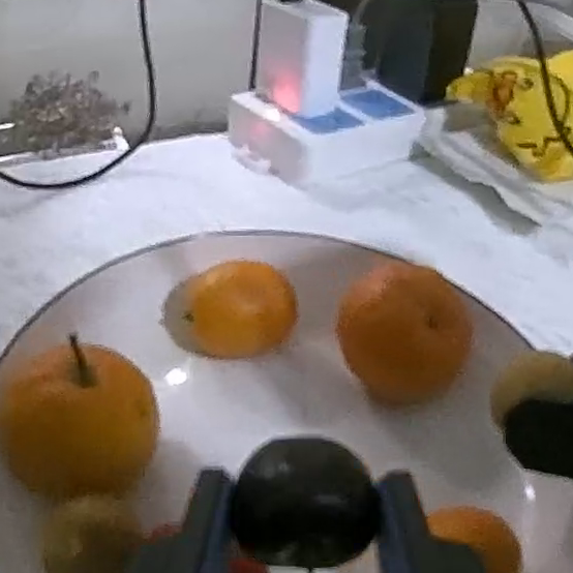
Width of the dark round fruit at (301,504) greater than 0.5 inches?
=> Yep
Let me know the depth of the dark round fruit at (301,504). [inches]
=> 4 inches
